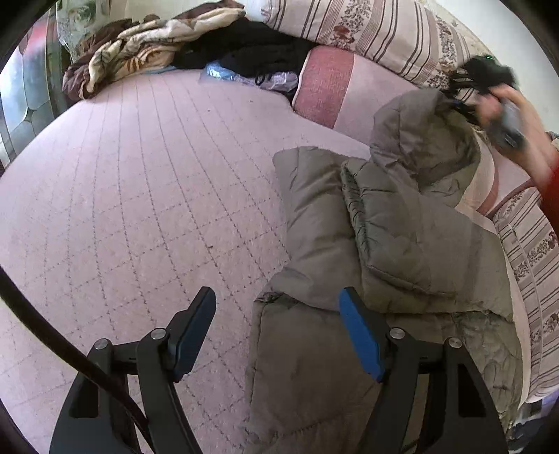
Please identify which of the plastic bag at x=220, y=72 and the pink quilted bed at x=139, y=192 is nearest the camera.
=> I'd say the pink quilted bed.
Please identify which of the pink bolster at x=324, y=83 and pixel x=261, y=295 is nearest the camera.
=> I'd say pixel x=261, y=295.
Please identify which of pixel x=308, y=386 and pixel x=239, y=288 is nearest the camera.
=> I'd say pixel x=308, y=386.
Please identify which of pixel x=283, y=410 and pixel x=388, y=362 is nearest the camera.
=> I'd say pixel x=388, y=362.
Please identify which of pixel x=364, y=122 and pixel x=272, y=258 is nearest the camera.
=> I'd say pixel x=272, y=258.
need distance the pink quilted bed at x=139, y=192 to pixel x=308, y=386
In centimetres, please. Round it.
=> About 23 cm apart.
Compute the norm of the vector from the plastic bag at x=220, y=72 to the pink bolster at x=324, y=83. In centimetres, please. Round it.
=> Best guess: 25 cm.
